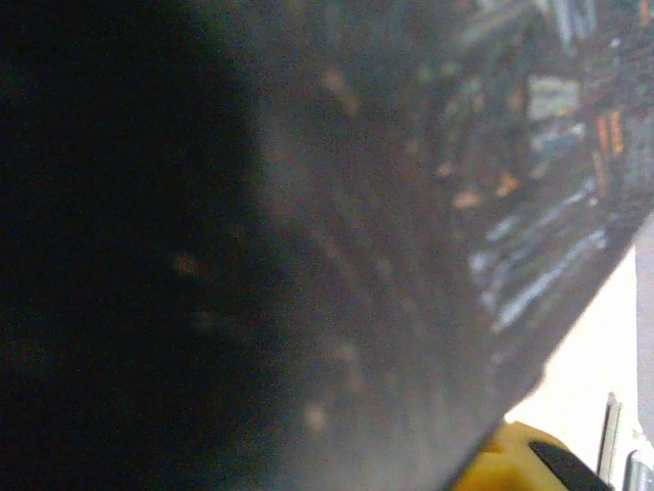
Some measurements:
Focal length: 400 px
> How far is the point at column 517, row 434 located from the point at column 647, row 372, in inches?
20.5 inches
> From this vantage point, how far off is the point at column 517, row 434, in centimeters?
6.6 centimeters
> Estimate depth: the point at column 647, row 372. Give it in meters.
0.448 meters
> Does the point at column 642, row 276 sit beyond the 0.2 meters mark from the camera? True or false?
true
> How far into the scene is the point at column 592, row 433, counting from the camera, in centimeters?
30.1 centimeters
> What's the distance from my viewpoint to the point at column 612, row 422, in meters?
0.318 meters
